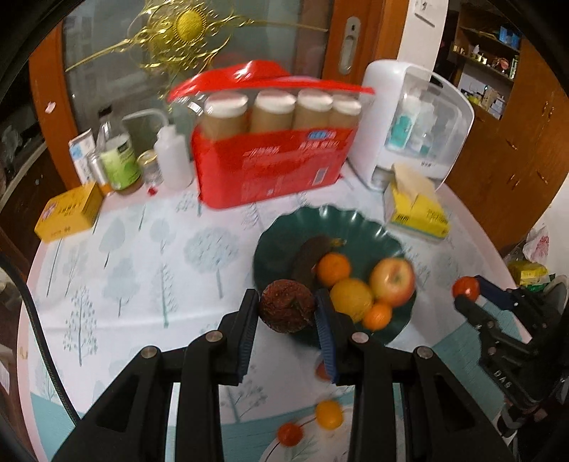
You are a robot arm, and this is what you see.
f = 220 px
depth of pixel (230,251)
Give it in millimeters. around 324 millimeters
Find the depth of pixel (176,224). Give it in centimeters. around 34.5 centimeters
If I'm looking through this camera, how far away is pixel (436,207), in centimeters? around 35.8 centimeters
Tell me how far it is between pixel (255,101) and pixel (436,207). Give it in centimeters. around 38.2 centimeters
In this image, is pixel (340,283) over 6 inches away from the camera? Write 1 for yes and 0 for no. 1
